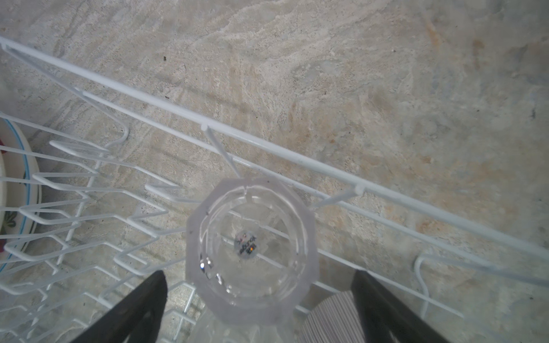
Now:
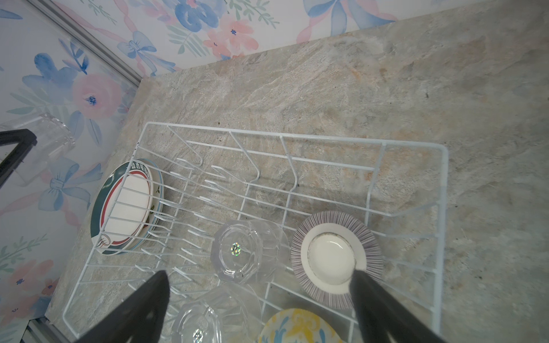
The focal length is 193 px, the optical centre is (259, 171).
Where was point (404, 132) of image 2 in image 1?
[487, 167]
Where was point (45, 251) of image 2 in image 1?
out of view
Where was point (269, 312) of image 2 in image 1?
out of view
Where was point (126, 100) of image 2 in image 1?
out of view
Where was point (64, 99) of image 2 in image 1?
out of view
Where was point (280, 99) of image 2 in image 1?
[293, 43]
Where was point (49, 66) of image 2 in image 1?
out of view
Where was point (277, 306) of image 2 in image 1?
out of view
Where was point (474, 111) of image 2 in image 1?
out of view
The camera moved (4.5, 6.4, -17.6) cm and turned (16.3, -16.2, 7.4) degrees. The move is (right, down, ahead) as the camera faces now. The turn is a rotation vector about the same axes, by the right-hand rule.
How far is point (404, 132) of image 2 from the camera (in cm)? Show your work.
Match in image 1: (487, 167)
Lens distortion: small
Without the rotation = (487, 167) rotated by (-16.3, 16.2, -7.4) degrees = (697, 184)
Disparity in x = 697 − 404 = 293 px
Pixels from centre = 697 − 259 = 438 px
Depth = (focal length × move right − pixels from centre × move ahead) / disparity = (193 × 4.5 − 438 × (-17.6)) / 293 = (868.5 − (-7708.8)) / 293 = 8577.3 / 293 = 29.3 cm
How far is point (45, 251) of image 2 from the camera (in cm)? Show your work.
Match in image 1: out of view, so can't triangulate
Depth by eye ≈ 52.9 cm
